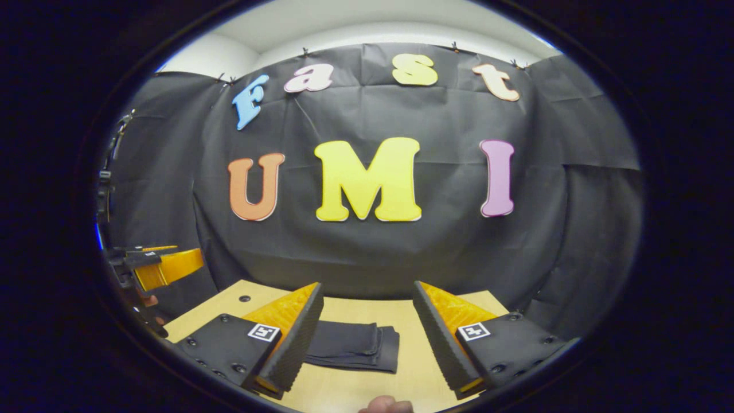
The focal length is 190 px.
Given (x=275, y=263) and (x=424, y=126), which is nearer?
(x=424, y=126)

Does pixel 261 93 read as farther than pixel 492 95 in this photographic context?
Yes

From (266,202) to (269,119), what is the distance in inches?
16.57

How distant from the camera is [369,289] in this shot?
2.077 ft

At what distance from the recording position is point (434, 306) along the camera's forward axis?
100mm

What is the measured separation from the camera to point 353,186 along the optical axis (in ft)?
1.96

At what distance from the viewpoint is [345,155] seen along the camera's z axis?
0.59m

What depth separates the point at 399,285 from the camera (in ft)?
2.02

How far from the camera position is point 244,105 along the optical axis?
648 millimetres

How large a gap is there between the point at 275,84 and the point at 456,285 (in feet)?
4.32

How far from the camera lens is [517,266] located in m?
0.53

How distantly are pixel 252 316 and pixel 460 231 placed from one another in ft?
2.00

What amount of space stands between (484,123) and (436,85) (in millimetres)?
253

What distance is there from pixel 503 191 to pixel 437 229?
285 mm

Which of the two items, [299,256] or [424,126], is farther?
[299,256]

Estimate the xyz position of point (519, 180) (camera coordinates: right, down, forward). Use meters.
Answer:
(0.556, -0.125, 0.496)

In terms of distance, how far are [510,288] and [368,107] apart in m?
1.01

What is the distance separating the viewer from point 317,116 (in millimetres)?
599

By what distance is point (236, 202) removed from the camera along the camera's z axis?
681 millimetres

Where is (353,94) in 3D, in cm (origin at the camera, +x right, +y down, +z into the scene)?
(-5.7, -51.3, 57.7)

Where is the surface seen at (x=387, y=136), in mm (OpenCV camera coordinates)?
(66, -286, 571)
